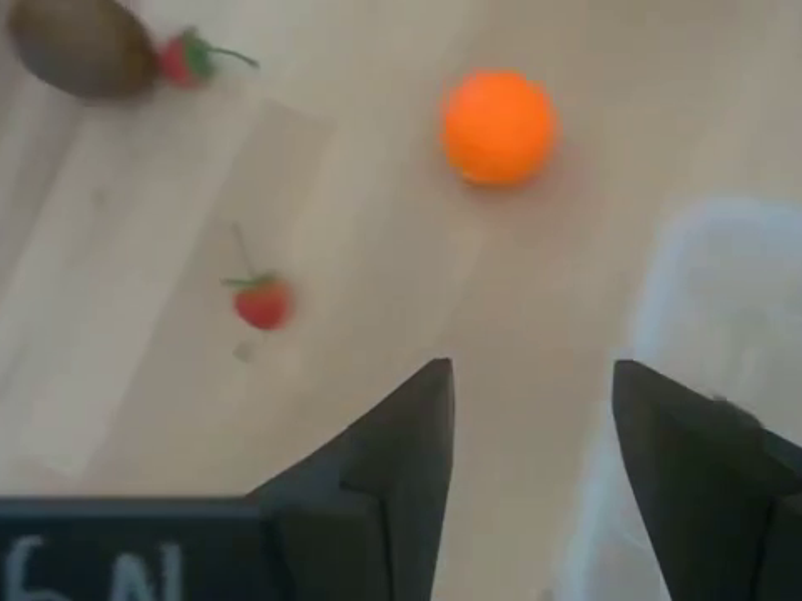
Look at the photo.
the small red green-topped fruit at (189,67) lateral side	Left.
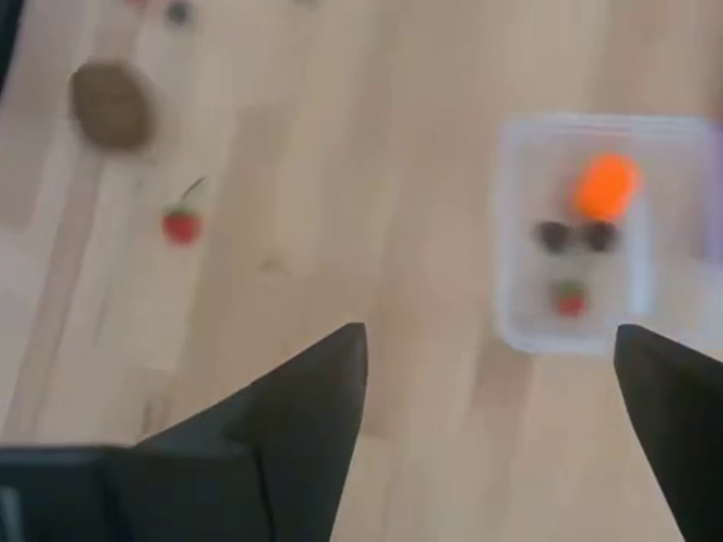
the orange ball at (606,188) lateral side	Right.
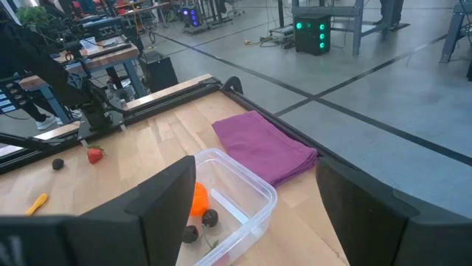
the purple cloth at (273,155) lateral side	Right.
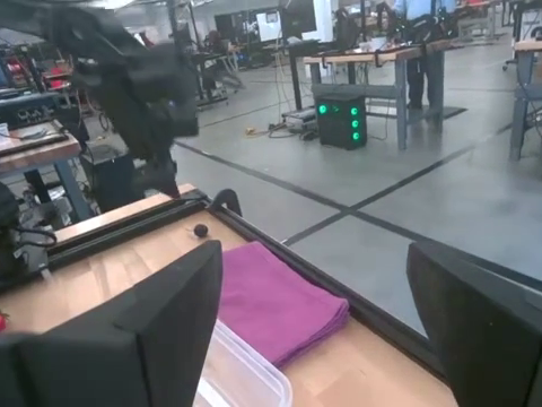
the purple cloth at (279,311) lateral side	Left.
